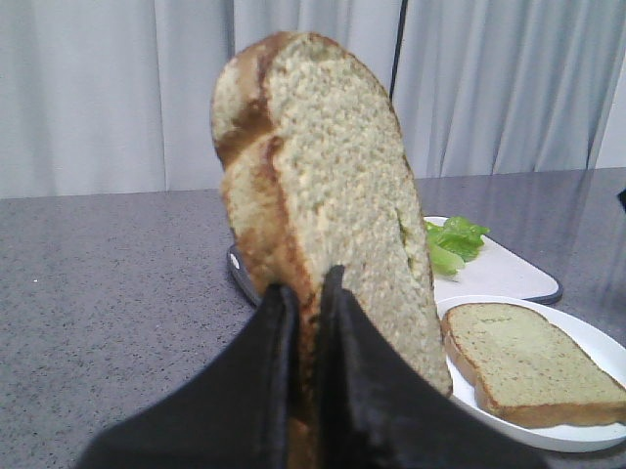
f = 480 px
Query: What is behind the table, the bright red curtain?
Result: The curtain is white or pale grey, not red.
Query: Range to the point at 23,55?
Result: around 67.5 centimeters
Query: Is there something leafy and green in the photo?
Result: Yes, there is.
Query: How far away does the point at 518,76 sit from the point where this was shot?
Result: around 95.8 centimeters
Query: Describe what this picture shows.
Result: A slice of bread is held up close to the camera above a dark speckled table, with another slice on a white plate and some lettuce on a tray behind it.
Query: Estimate the distance from the camera to the bread at 323,216.
Result: around 12.4 centimeters
